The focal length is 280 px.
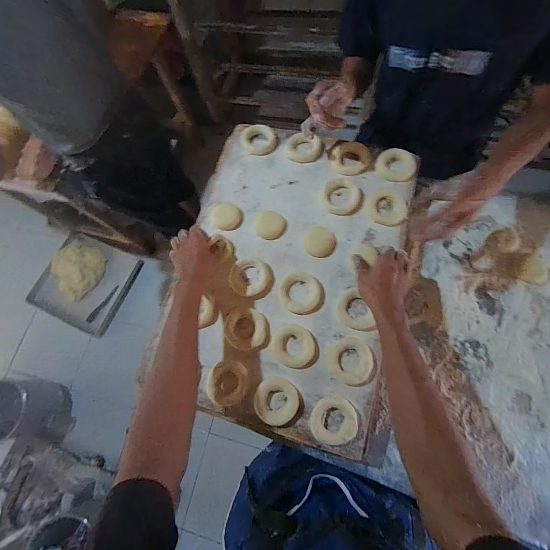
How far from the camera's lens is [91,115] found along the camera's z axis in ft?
2.516

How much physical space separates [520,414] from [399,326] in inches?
12.98

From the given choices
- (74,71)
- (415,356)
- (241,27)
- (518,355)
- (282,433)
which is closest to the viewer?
(415,356)

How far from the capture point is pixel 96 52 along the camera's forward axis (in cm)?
70.9

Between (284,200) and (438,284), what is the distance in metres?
0.360

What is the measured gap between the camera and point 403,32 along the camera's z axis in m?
0.527

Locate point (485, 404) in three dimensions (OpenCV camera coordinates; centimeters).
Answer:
(38.9, 24.0, 52.4)

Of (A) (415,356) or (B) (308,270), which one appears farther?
(B) (308,270)

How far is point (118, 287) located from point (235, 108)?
1246 millimetres

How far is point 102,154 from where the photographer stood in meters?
0.838

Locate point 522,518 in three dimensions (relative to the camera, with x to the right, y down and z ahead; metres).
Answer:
(0.413, 0.407, 0.473)

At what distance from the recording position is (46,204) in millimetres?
1500

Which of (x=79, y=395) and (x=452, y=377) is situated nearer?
(x=452, y=377)

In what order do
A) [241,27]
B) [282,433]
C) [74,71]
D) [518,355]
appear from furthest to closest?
[241,27]
[74,71]
[518,355]
[282,433]

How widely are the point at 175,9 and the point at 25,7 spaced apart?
94.4cm

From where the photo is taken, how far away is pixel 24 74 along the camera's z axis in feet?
1.999

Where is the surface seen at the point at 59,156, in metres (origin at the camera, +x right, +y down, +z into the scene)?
(-0.582, -0.321, 0.766)

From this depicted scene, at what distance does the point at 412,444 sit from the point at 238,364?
0.289 metres

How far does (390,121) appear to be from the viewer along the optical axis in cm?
65.1

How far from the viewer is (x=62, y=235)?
1.670m

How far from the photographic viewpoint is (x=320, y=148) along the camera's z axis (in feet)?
2.038

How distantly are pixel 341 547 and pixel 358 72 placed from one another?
86.5 centimetres

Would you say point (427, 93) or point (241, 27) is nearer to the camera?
point (427, 93)
